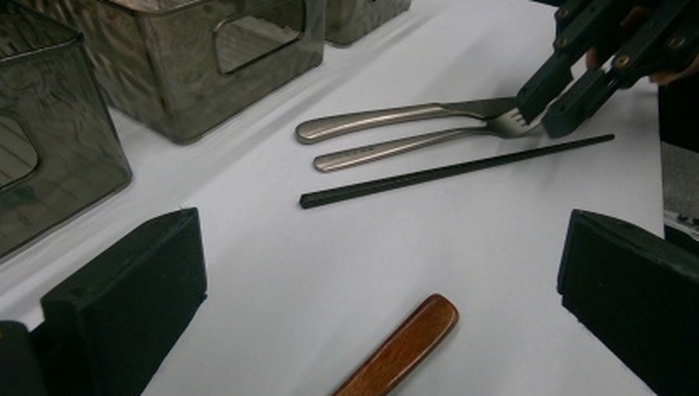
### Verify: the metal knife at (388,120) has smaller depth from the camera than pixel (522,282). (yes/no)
No.

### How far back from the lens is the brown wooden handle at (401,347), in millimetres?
It's roughly 143 millimetres from the lens.

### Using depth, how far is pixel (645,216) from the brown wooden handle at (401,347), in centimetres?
Estimated: 18.0 centimetres.

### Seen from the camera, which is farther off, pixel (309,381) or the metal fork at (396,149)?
It would be the metal fork at (396,149).

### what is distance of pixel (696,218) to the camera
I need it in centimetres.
I'd say 112.4 centimetres.

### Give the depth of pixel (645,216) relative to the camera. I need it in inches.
About 8.5 inches.

